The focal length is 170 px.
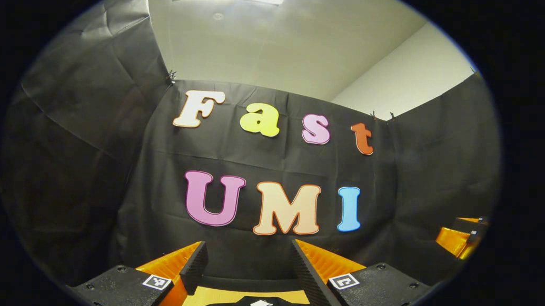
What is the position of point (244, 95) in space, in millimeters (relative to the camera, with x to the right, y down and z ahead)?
(-170, -418, 992)

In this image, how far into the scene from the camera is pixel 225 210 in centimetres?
68.6

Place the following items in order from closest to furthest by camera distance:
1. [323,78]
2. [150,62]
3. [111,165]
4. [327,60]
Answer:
[111,165]
[150,62]
[327,60]
[323,78]

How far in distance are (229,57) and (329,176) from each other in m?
1.80

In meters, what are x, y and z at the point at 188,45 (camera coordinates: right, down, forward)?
(-0.884, -1.431, 1.346)

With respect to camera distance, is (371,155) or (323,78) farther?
(323,78)

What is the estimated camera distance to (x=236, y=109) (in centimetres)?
93.3

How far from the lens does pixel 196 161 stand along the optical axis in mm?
763

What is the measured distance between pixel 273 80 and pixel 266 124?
57.81 inches

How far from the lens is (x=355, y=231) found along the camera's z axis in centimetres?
72.5

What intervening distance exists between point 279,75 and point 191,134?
164.6 cm

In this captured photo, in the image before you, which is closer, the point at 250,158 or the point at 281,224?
the point at 281,224

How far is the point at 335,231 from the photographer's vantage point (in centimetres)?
73.8

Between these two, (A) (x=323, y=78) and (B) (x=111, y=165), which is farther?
(A) (x=323, y=78)

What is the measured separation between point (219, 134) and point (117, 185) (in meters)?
0.61

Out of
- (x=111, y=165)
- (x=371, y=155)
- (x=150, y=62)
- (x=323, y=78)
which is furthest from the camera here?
(x=323, y=78)

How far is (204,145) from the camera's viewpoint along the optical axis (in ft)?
2.64

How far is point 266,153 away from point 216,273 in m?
0.73

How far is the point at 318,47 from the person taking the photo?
4.883ft

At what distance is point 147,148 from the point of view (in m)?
0.72

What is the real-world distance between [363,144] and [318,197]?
457 millimetres

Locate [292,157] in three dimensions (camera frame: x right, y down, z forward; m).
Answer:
(0.105, 0.029, 0.864)

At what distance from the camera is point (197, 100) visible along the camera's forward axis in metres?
0.92
